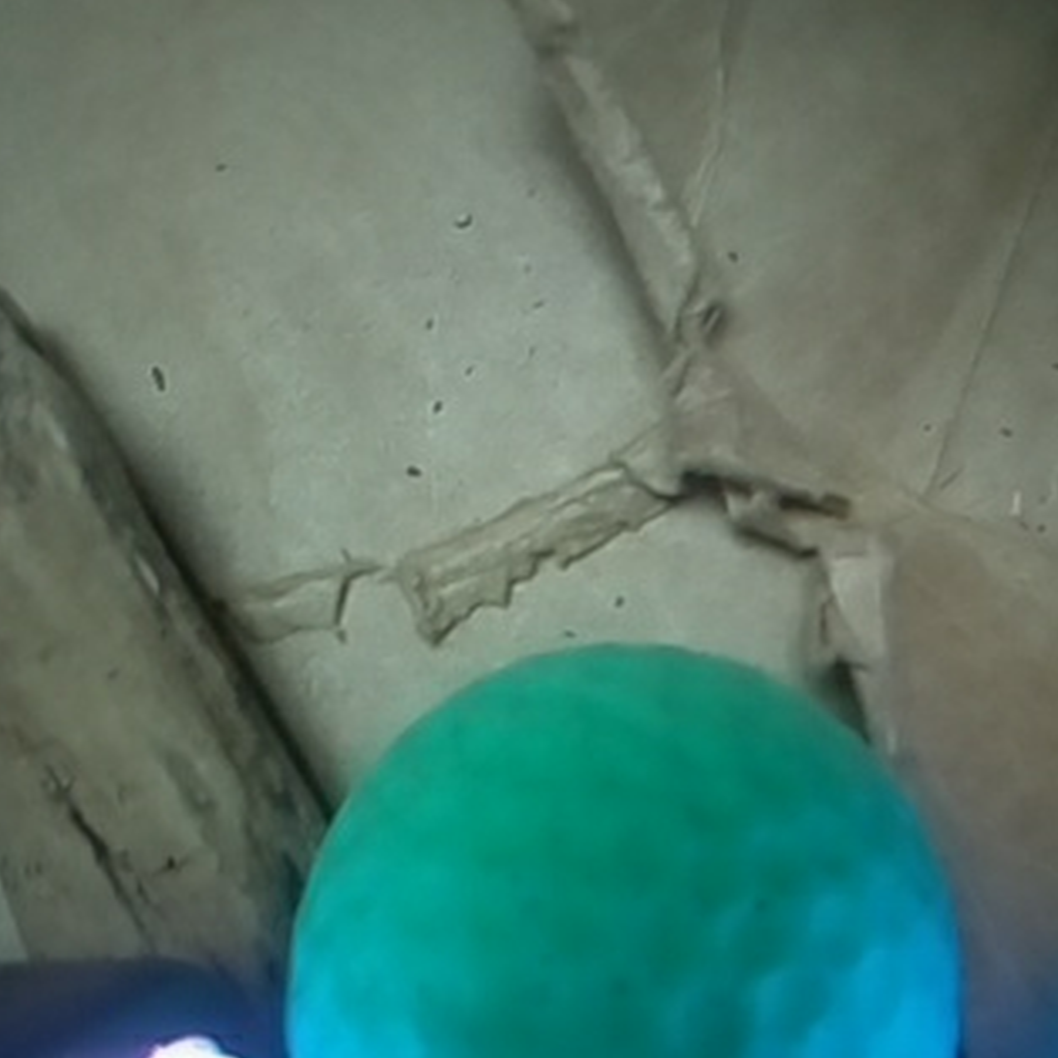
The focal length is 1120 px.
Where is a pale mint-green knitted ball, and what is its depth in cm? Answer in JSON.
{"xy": [608, 999], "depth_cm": 5.3}
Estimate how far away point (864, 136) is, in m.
0.088
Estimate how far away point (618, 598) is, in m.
0.087
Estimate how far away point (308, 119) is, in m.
0.088
